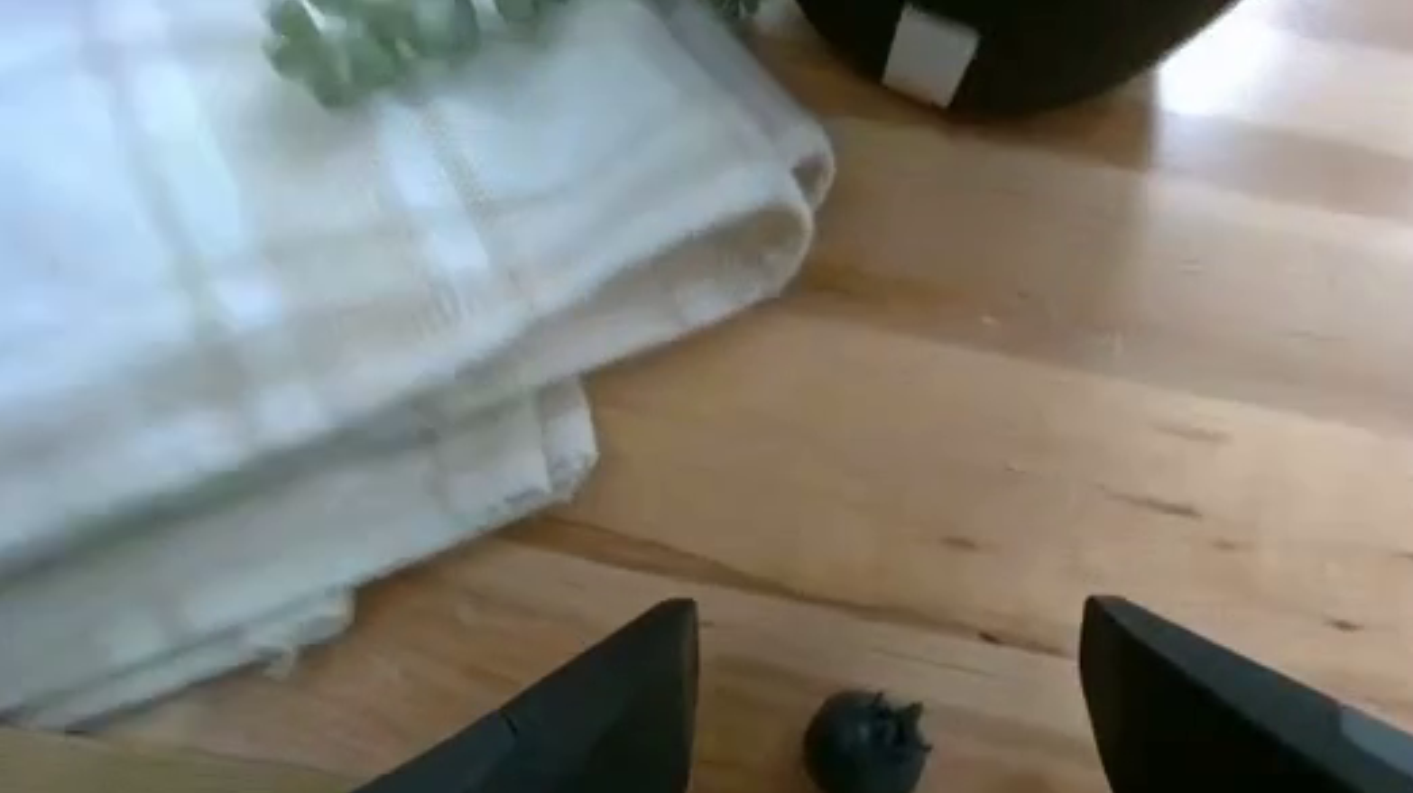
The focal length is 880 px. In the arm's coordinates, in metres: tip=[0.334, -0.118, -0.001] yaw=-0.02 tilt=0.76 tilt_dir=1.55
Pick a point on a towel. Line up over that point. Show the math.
Towel: at (288, 296)
Where the gripper would land: (891, 653)
Gap right in the picture: about -0.079 m
Gap up in the picture: about 0.040 m
Picture right, in the arm's axes = (cos(yaw), sin(yaw)) = (cos(-0.02), sin(-0.02)) = (1.000, -0.020)
Picture up, in the arm's axes = (-sin(yaw), cos(yaw)) = (0.020, 1.000)
Move = gap right * picture right + gap up * picture up = -0.079 * (1.000, -0.020) + 0.040 * (0.020, 1.000) = (-0.078, 0.042) m
New position = tip + move = (0.334, -0.118) + (-0.078, 0.042) = (0.256, -0.076) m
Length of the move = sqrt((-0.078)^2 + 0.042^2) = 0.089 m
Lined up before moving (within 0.02 m)? 0.089 >= 0.02, so no
